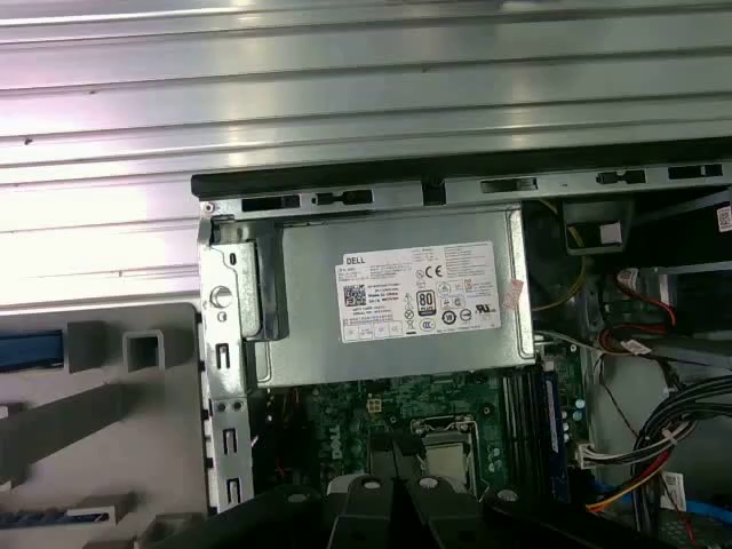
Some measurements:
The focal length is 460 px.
Question: Which of the surface at (499, 479) or the surface at (731, 396) is the shorter distance from the camera?
Answer: the surface at (731, 396)

Question: Is the surface at (271, 248) or is the surface at (172, 464) the farther one from the camera?
Answer: the surface at (172, 464)

Question: Where along the depth axis is the surface at (112, 281), counting from the camera in millimeters?
Answer: 373 mm

Question: Judge whether the surface at (217, 241) lies more than 120 mm away from the camera. (yes/no)
Answer: yes

Question: depth of the surface at (77, 231)
(Unit: millimeters)
Answer: 374 mm

